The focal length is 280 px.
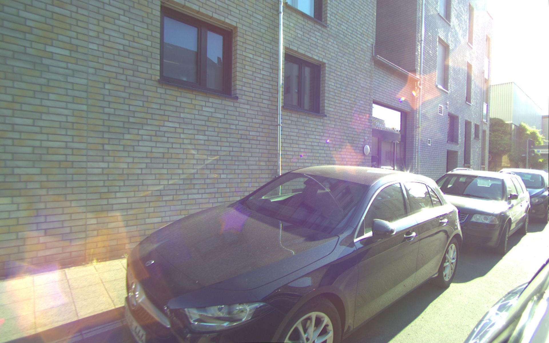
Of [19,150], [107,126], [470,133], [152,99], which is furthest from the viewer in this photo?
[470,133]

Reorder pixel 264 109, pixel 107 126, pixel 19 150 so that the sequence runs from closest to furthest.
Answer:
pixel 19 150 < pixel 107 126 < pixel 264 109

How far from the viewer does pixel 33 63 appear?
3.37 metres

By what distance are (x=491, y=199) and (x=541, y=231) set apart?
2.98 metres

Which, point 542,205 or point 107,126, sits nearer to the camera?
point 107,126

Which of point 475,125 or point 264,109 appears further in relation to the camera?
point 475,125

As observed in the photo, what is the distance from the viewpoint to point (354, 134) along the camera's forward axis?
7.75 m

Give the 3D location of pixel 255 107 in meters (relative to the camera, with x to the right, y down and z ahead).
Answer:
(-0.30, -1.13, 5.53)

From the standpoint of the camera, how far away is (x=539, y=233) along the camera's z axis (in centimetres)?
683

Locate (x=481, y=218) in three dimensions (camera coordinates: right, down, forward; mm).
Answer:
(3748, 860, 5037)

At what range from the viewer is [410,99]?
10141mm

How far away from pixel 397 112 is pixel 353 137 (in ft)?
19.9

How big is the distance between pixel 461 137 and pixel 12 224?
16202 mm

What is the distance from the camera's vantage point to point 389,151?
12870 millimetres

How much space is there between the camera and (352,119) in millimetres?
7720

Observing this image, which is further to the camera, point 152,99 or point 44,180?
point 152,99

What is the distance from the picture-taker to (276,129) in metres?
5.91

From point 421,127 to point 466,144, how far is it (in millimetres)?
5831

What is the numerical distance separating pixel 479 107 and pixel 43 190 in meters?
19.1

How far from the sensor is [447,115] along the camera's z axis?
490 inches

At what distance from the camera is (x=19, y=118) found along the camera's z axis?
3.30 meters

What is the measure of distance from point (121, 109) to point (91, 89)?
1.38 ft

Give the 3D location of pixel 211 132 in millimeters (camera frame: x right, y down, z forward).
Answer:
(-1036, -598, 4919)
